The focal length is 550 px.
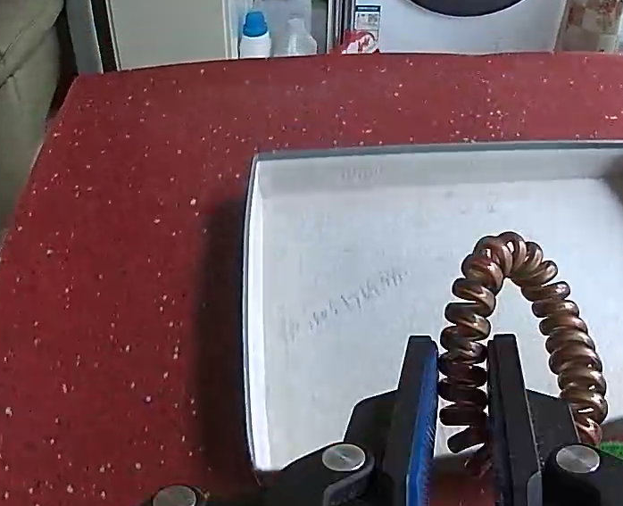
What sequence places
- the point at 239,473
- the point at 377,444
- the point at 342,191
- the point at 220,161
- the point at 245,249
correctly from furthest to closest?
the point at 220,161, the point at 342,191, the point at 245,249, the point at 239,473, the point at 377,444

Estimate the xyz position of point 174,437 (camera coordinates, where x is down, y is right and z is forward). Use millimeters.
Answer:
(94, -75, 270)

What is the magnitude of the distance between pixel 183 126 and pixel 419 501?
41.4 cm

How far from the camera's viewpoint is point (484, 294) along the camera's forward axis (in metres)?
0.123

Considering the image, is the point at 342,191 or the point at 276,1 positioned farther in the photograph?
the point at 276,1

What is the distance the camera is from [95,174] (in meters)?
0.413

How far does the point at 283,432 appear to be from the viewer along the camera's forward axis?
0.266 meters

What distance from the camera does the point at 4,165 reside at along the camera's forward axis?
34.99 inches

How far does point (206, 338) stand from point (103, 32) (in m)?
0.992

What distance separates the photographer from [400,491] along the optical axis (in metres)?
0.074

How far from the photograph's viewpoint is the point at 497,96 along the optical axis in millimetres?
464

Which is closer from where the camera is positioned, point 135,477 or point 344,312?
point 135,477

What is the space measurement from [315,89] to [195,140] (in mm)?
119

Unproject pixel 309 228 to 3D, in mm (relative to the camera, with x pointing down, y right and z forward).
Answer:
(-16, -2, 358)

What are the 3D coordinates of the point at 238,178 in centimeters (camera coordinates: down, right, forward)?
(-5.3, -5.4, 40.0)

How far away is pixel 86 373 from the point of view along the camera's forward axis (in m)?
0.299

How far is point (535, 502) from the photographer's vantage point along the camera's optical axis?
72 millimetres

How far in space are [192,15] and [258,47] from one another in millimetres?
249

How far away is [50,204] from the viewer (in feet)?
1.289

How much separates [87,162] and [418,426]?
0.405 m

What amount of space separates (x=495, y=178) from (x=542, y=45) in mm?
1214

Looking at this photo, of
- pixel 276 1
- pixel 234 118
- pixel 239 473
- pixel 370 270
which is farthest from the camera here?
pixel 276 1

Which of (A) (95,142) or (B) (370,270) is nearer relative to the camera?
(B) (370,270)
